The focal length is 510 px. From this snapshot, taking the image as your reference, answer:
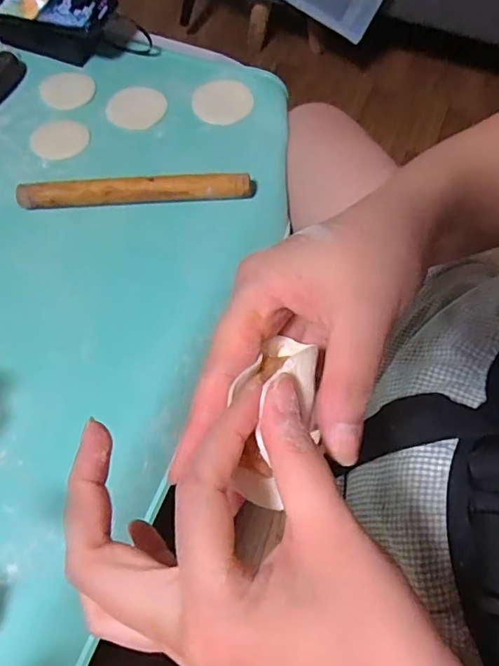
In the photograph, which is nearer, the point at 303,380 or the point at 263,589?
the point at 263,589

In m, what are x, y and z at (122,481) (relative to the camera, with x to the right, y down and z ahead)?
(-0.109, 0.128, 0.434)

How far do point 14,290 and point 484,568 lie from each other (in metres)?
0.46

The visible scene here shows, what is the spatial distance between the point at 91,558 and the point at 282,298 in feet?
0.38

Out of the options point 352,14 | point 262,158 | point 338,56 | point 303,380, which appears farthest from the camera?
point 338,56

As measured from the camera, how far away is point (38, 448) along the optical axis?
43.6cm

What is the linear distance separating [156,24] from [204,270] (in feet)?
5.06

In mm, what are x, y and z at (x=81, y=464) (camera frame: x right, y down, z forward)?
(-60, 47, 181)

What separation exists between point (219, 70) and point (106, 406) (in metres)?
0.44

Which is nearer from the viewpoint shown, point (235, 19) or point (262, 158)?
point (262, 158)

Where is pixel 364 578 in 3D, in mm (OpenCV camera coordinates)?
(35, 74, 153)

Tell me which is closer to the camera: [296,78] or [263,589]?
[263,589]

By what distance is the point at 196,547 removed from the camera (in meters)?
0.15

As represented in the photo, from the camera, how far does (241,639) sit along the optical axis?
0.470 ft

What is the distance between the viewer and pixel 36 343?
479 mm

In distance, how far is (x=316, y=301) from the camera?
197mm

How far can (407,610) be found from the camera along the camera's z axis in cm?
15.1

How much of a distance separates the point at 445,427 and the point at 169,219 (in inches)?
14.14

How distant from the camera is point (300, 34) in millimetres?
1321

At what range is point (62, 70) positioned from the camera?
644mm

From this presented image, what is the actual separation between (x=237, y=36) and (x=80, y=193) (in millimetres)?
1100

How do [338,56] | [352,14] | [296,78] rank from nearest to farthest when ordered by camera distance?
[352,14] → [338,56] → [296,78]

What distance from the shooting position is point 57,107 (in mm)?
608
